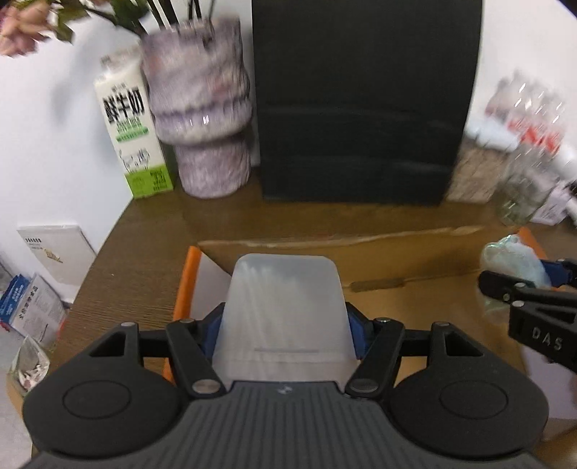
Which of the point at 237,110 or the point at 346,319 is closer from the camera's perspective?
the point at 346,319

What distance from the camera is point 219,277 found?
214 mm

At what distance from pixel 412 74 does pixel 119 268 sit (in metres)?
0.41

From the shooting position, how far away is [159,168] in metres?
0.36

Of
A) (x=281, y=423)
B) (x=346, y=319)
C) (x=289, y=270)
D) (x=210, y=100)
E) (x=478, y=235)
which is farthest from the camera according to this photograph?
(x=210, y=100)

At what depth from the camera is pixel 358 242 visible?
0.712 feet

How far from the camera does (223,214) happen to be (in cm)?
35.0

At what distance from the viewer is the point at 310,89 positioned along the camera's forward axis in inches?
10.24

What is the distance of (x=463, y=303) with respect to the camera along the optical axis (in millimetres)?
234

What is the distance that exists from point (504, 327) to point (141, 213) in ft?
1.61

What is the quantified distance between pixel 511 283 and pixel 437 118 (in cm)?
21.6

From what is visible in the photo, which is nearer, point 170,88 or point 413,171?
point 170,88

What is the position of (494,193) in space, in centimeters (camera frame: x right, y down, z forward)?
(33.7, -7.9, 33.4)

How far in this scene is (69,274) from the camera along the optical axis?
0.78 m

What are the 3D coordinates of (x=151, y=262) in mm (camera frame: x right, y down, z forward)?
(-162, 24, 295)

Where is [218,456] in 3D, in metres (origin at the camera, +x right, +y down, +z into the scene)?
(-0.012, 0.040, 0.037)

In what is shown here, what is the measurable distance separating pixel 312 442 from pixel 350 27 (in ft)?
1.02

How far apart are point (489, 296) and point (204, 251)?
0.23 meters

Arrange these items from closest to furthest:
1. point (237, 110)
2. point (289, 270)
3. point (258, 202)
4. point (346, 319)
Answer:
point (346, 319), point (289, 270), point (237, 110), point (258, 202)

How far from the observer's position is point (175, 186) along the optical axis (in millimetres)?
403

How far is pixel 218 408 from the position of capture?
5.1 cm

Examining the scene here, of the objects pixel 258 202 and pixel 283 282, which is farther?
pixel 258 202

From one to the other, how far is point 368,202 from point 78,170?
2.015ft
